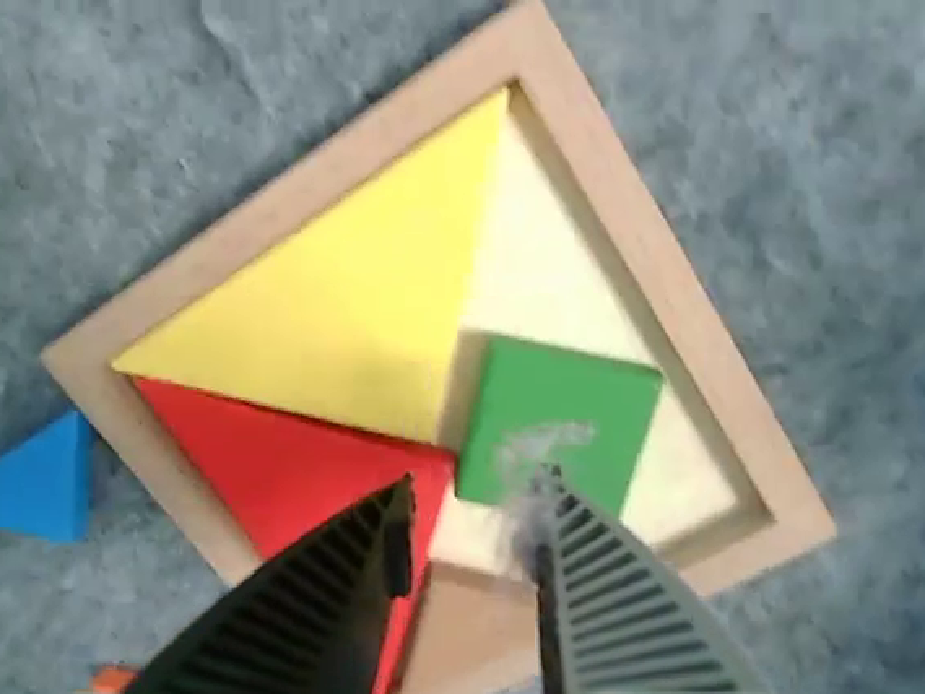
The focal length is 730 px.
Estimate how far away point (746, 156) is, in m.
0.14
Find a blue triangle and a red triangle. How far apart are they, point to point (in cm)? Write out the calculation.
Blue triangle: pixel (33, 485), depth ≈ 16.4 cm
Red triangle: pixel (277, 464), depth ≈ 15.7 cm
Difference in the image plane ≈ 5.6 cm
Depth difference = 16.4 - 15.7 = 0.7 cm
Total distance = sqrt(difference in the image plane^2 + depth difference^2) = sqrt(5.6^2 + 0.7^2) = 5.6 cm
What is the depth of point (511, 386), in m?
0.15
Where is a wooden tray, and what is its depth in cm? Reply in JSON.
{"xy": [678, 311], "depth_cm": 14.0}
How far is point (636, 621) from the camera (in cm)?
8.9
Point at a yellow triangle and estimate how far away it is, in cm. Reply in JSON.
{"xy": [351, 311], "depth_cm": 14.4}
